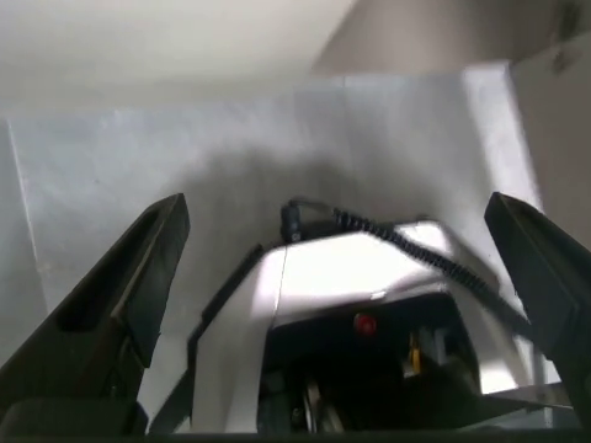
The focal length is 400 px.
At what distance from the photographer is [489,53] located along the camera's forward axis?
64.3 centimetres

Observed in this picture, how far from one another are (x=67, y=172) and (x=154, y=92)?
277mm

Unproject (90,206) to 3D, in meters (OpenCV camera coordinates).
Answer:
(-0.344, -0.025, 0.681)

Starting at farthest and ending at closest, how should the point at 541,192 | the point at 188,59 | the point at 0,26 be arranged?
the point at 541,192
the point at 188,59
the point at 0,26

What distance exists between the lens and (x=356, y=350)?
21.11 inches

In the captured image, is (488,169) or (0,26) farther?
(488,169)

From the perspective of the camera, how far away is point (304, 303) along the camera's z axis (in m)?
0.510

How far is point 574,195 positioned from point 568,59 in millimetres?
211

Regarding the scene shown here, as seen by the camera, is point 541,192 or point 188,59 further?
point 541,192

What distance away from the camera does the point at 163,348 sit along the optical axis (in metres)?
0.712

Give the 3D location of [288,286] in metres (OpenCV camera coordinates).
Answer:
(-0.009, 0.081, 0.504)

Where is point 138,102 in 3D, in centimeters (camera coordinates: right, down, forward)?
(-20.7, -15.6, 53.5)

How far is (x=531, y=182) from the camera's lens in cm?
82.7

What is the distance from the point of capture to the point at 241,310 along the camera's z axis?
1.639ft

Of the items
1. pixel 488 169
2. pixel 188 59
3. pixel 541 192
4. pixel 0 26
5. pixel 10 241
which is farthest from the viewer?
pixel 488 169

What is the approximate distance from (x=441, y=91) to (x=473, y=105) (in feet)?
0.249

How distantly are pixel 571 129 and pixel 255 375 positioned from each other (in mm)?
590

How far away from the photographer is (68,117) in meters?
0.664

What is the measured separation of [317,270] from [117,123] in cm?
43.0

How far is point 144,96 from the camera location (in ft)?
1.680

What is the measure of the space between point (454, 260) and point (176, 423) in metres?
0.425

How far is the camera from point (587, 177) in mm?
602

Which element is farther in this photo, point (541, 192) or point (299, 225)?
point (541, 192)
